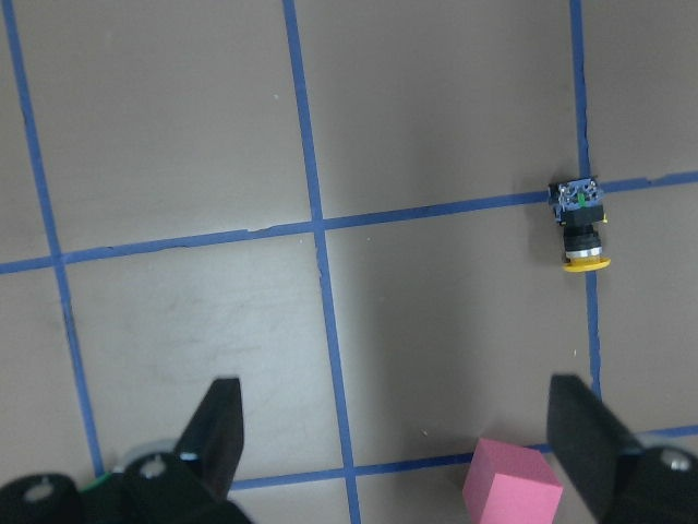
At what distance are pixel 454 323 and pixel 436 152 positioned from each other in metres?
0.15

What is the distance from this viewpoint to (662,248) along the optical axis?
45.7 centimetres

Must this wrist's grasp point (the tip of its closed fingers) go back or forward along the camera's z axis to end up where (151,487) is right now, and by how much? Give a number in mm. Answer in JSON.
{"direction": "back", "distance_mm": 67}

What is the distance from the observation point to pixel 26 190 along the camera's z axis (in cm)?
44.8

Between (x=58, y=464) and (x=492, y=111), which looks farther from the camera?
(x=58, y=464)

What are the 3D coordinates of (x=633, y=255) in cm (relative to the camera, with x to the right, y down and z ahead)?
(24.8, -0.4, 45.8)

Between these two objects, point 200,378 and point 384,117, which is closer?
point 384,117

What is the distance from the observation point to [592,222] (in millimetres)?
424

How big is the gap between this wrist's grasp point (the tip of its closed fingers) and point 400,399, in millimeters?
332

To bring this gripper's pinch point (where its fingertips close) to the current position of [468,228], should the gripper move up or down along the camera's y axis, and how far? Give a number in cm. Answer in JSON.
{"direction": "up", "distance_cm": 6.7}

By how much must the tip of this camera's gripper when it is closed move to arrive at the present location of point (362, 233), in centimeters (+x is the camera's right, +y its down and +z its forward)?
(-0.7, -6.3, 29.5)

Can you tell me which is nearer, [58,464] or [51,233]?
[51,233]

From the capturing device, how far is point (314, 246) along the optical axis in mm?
456

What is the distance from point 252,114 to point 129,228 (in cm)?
15.0

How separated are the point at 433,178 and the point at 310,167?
0.355 ft

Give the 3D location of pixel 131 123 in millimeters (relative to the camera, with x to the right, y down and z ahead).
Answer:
(-196, -118, 440)

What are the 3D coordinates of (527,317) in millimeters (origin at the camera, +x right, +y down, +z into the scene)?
(155, 52, 466)

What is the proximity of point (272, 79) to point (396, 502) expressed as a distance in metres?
0.41

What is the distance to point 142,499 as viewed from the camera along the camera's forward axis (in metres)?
0.09

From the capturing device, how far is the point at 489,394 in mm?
476

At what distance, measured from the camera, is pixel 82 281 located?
461mm

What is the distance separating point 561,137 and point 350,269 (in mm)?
217

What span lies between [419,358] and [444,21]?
11.62 inches

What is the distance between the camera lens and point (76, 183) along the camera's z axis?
44.8 cm

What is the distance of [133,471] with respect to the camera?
0.316 ft
